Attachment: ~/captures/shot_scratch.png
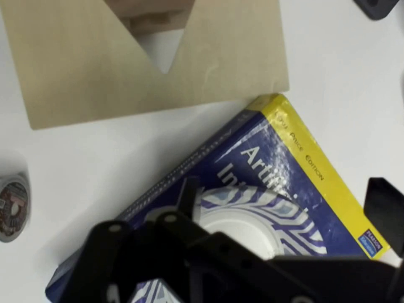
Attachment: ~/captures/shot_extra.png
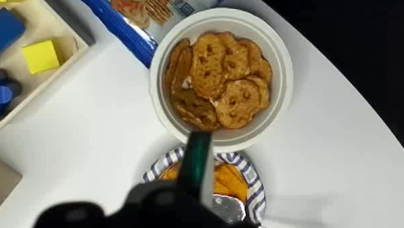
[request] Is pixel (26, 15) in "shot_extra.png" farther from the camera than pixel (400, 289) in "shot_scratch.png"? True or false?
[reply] true
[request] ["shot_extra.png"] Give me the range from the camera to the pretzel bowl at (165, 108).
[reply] ~53.3 cm
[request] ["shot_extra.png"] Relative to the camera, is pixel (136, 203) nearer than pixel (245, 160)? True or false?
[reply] true
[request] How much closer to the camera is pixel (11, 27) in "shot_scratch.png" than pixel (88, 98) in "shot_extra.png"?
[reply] 43.0 cm
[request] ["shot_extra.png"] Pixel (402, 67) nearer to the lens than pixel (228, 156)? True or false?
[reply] false
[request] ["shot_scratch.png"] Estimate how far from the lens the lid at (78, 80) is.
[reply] ~14.4 cm
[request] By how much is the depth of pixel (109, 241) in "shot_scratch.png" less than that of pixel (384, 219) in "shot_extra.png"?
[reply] 52.4 cm
